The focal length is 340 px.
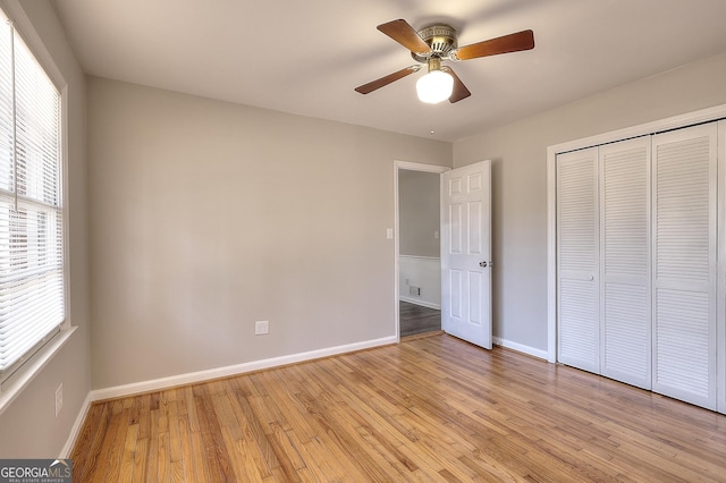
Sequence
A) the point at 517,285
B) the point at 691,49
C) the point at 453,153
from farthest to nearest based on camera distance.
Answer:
1. the point at 453,153
2. the point at 517,285
3. the point at 691,49

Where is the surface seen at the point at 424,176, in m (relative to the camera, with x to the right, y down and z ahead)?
(1.07, -1.13, 5.91)

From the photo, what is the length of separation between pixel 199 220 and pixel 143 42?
1327mm

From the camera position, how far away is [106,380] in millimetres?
2615

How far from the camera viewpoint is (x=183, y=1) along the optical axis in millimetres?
1797

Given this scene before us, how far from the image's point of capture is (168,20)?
1.95 meters

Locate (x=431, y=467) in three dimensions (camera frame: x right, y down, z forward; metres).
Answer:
(0.37, 1.21, 1.83)

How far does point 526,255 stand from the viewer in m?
3.58

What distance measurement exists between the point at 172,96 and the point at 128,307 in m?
1.75

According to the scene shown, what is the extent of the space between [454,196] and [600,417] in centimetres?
259

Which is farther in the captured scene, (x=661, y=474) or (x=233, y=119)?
(x=233, y=119)

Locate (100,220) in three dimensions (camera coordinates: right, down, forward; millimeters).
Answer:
(-1990, -159, 2582)

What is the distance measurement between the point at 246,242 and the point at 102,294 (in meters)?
1.13

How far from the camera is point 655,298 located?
8.74 ft

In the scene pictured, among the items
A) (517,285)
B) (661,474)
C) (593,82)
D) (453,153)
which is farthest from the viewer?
(453,153)

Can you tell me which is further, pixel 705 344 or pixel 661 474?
pixel 705 344

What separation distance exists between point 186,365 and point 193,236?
3.59 feet

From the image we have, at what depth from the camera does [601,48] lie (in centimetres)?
223

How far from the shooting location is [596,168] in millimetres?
3012

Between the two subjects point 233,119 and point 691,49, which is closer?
point 691,49

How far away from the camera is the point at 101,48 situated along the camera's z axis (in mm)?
2203

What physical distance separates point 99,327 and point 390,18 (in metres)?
2.96

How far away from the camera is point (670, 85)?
256cm
